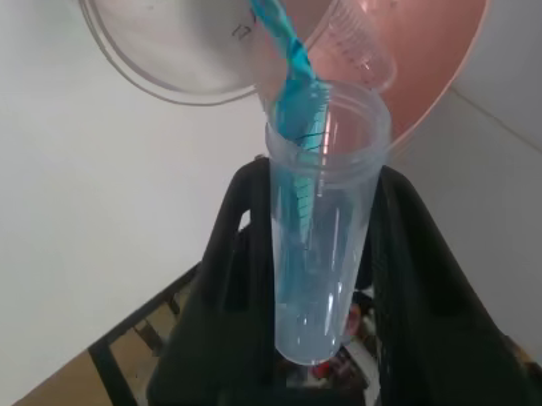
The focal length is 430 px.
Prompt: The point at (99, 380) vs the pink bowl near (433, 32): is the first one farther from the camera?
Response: Yes

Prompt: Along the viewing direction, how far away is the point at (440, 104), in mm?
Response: 456 mm

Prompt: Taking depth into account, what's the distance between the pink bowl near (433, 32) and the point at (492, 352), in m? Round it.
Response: 0.26 m

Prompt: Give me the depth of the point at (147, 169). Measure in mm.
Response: 283 mm

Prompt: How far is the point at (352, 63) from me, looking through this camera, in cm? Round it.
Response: 30 cm

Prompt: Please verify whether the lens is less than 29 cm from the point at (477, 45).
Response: No

